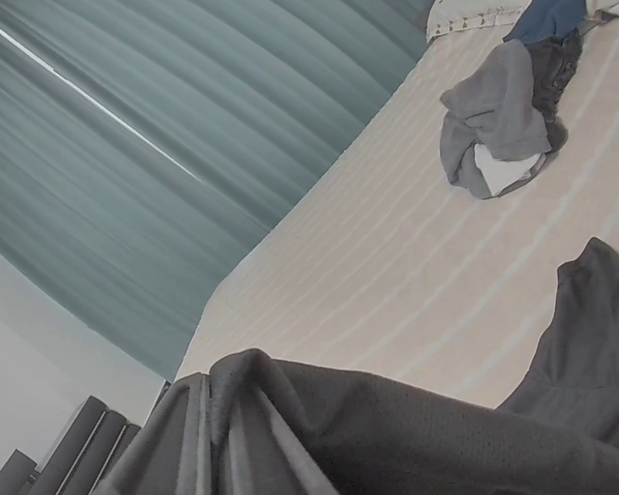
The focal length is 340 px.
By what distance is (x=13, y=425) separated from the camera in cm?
162.0

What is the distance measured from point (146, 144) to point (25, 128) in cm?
89.8

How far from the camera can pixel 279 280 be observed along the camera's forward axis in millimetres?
1076

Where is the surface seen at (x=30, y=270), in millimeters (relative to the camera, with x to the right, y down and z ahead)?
(-2138, 251, 2039)

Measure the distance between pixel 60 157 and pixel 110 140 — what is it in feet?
1.331

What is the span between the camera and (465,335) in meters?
0.428

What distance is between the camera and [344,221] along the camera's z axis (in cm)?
96.8

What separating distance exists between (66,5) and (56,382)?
2587 mm

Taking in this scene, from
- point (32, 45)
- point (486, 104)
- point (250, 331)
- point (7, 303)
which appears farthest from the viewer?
point (7, 303)

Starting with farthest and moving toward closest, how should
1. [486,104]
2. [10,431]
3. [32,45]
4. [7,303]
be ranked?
[7,303] > [10,431] > [32,45] > [486,104]

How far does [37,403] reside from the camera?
1833 mm

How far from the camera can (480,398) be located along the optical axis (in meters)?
0.357

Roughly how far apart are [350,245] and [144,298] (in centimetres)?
182.8

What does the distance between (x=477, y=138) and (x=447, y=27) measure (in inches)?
31.20

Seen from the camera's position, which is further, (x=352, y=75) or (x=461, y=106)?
(x=352, y=75)

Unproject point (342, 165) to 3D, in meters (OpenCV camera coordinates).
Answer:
(0.137, -0.314, 1.317)

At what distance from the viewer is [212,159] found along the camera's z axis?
1712 millimetres

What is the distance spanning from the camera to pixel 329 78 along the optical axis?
1.558 meters

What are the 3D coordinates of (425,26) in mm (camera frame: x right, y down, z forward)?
(608, -994, 1415)

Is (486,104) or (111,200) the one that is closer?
(486,104)

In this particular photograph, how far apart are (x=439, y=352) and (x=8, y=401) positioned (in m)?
2.726

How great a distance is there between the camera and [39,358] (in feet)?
6.141

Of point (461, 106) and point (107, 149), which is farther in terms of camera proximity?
point (107, 149)
